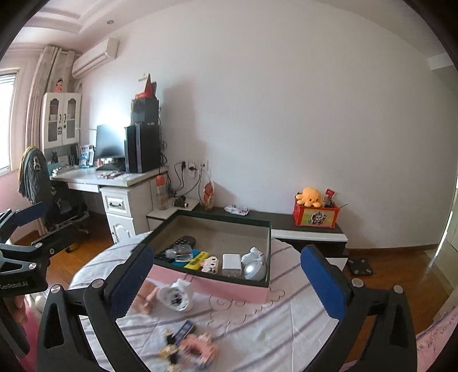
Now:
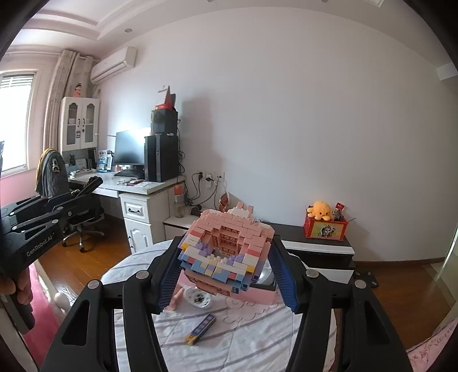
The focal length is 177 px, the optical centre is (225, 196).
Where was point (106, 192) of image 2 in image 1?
[86, 187]
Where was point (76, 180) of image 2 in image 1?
[59, 177]
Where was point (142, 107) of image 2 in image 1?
[123, 99]
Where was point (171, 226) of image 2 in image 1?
[154, 219]
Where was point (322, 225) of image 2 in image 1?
[312, 212]
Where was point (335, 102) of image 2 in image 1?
[323, 86]
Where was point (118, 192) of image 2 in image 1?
[98, 186]
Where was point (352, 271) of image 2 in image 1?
[346, 259]
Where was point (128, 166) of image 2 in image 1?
[110, 160]
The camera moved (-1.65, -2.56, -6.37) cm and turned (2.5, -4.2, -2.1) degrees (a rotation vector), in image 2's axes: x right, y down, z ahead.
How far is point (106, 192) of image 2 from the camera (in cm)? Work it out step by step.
Same point in image 1: (86, 187)
Lens distortion: too large to triangulate
Estimated depth ≈ 121.6 cm
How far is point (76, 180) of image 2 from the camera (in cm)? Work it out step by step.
Same point in image 1: (59, 177)
Lens distortion: too large to triangulate
Estimated depth ≈ 138.5 cm
